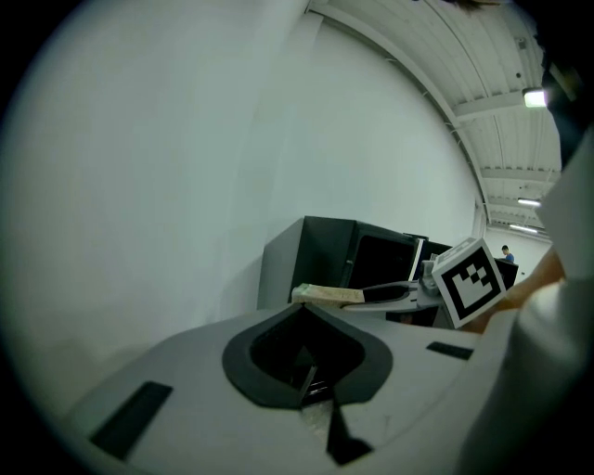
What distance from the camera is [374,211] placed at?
80.2cm

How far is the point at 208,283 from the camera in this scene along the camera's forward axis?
510 millimetres

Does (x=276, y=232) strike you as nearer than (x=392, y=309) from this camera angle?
No

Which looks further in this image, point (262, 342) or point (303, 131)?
point (303, 131)

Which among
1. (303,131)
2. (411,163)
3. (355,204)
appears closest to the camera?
(303,131)

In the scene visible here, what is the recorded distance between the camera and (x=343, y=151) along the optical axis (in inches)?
26.38

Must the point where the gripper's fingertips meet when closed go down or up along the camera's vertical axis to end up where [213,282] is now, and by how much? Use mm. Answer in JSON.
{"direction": "down", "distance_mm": 145}

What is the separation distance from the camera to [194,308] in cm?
51.2

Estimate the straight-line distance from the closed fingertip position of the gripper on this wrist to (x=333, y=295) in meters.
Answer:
0.10

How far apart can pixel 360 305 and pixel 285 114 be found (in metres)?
0.73

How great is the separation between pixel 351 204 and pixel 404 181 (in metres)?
0.54

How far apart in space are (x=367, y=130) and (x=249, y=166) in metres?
0.74

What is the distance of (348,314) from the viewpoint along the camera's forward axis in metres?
0.09

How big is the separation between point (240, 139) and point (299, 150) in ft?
0.88

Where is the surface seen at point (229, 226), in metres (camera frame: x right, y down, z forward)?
(-0.268, -0.033, 0.513)

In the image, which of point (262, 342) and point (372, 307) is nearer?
point (262, 342)

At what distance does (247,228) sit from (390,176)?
0.93 meters

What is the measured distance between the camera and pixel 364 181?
29.19 inches

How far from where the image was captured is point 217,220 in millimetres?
480

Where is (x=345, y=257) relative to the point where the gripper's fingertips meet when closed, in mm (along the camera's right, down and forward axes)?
(116, 6, 247)

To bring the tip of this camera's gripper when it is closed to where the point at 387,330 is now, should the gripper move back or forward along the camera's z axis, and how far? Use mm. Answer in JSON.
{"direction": "back", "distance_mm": 50}

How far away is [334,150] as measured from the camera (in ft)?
2.14

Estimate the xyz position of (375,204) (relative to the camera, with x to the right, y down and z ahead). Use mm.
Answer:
(473, -190, 794)

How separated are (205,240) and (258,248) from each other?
209mm

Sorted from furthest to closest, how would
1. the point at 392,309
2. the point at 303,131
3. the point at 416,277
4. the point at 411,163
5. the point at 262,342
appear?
the point at 411,163 → the point at 303,131 → the point at 416,277 → the point at 392,309 → the point at 262,342

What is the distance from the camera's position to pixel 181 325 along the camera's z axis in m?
0.50

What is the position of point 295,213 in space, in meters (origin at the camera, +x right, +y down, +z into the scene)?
(-0.015, -0.101, 0.656)
